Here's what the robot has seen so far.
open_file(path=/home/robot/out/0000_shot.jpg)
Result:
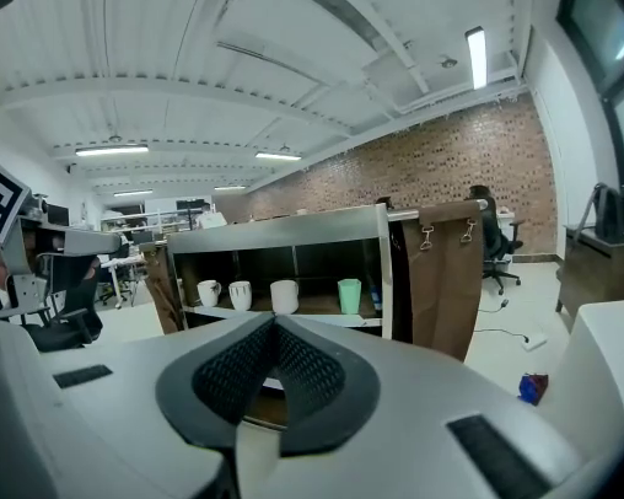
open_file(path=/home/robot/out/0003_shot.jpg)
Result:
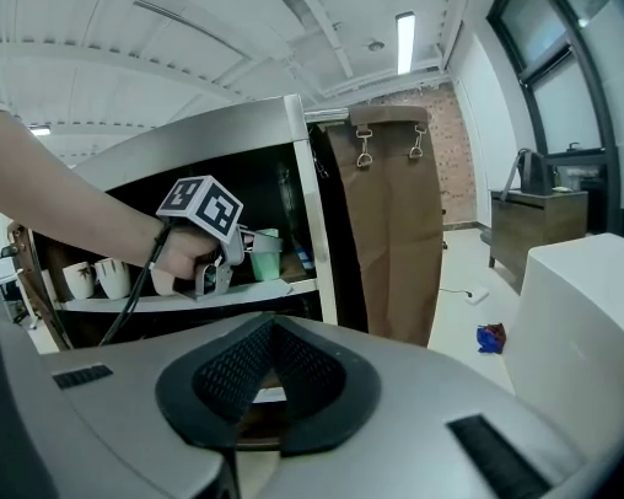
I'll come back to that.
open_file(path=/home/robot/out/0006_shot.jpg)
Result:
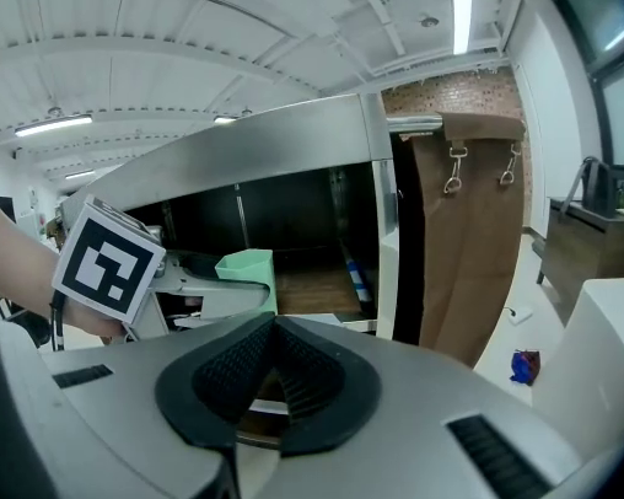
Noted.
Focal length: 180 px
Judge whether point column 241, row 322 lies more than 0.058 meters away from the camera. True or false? True.
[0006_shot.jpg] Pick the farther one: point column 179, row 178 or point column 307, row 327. Looks like point column 179, row 178.
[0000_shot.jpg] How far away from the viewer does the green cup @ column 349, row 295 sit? 0.54 meters, roughly.
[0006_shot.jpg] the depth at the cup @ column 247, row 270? 0.19 meters.
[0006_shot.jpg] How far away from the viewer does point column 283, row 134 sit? 0.18 meters, roughly.
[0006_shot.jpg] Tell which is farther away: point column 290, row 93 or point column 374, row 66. I'd go with point column 290, row 93.
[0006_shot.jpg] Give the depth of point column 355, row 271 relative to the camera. The camera is 0.44 meters from point column 355, row 271.
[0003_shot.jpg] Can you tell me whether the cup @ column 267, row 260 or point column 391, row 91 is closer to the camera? The closer one is the cup @ column 267, row 260.
